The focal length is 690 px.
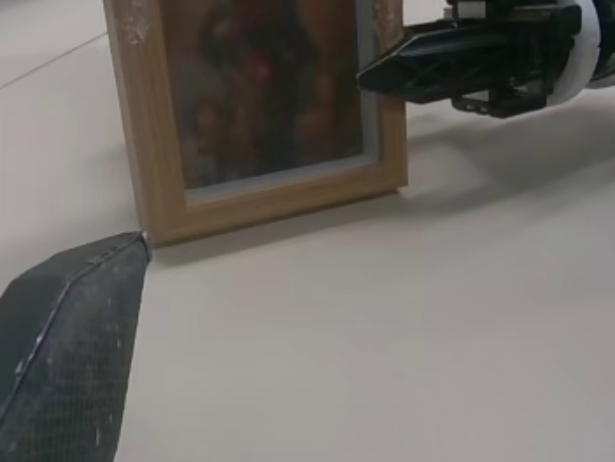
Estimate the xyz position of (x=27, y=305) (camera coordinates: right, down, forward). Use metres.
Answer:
(-0.029, 0.008, 0.071)

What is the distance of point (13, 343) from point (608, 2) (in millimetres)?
316

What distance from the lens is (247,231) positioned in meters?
0.30

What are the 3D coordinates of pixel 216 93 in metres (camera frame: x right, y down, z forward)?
(-0.037, -0.056, 0.277)

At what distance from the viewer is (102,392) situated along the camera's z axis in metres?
0.08

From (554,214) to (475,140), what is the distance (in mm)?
64

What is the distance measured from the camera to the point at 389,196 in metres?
0.33

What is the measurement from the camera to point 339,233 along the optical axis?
30.6 cm

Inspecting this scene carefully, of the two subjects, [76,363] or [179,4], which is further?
[179,4]

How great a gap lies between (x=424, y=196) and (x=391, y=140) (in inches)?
1.38

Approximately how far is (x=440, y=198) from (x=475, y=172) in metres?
0.03

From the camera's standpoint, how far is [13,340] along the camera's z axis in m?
0.07

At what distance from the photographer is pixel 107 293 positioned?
0.276 ft

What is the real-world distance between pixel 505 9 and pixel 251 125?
12.4cm

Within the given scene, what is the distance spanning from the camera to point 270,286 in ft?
0.92

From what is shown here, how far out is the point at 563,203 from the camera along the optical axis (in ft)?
1.09

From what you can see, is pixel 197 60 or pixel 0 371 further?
pixel 197 60

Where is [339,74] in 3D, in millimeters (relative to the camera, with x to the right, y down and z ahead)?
(14, -67, 294)

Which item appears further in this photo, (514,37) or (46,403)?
(514,37)

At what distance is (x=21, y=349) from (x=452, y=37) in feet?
0.85

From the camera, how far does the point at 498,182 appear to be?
340 mm
